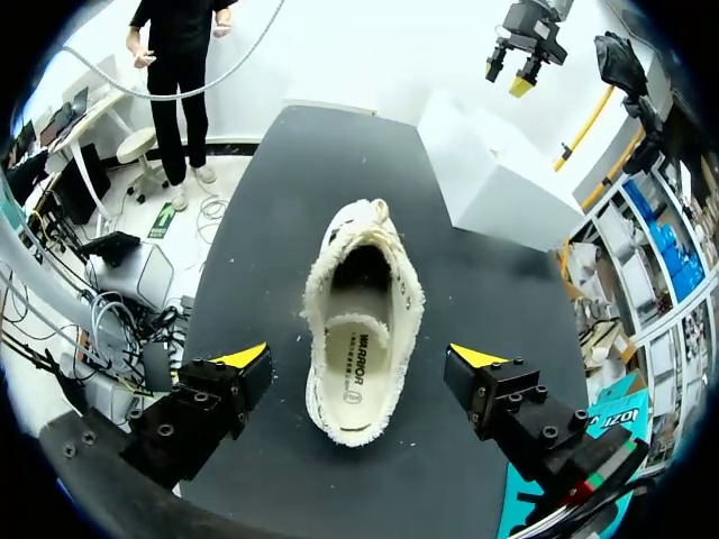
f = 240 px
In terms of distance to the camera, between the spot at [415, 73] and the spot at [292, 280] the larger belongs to the spot at [415, 73].
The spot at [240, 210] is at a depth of 11.8 in.
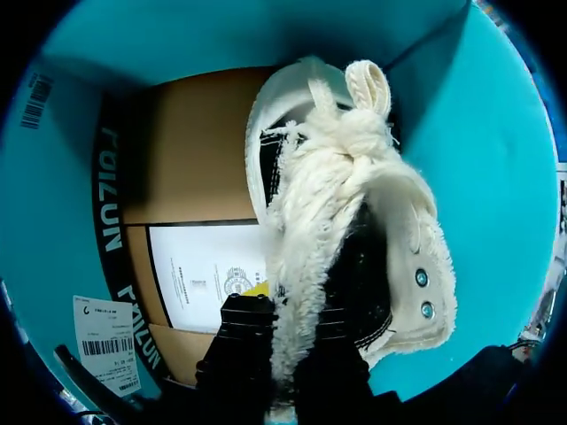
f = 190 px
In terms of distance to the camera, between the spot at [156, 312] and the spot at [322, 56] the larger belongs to the spot at [156, 312].
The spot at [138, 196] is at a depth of 5.3 in.
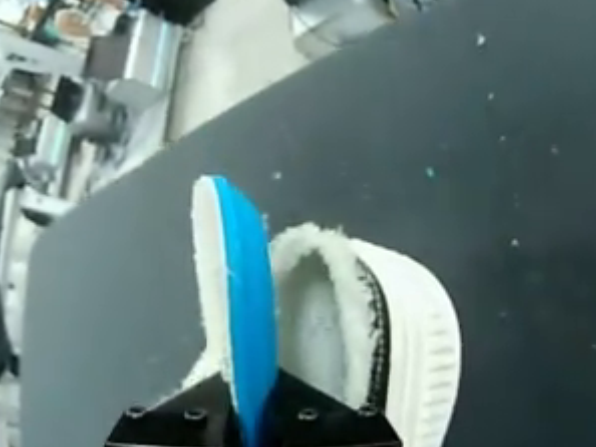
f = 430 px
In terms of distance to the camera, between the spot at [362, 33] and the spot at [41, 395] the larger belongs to the spot at [362, 33].
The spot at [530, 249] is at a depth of 5.4 in.
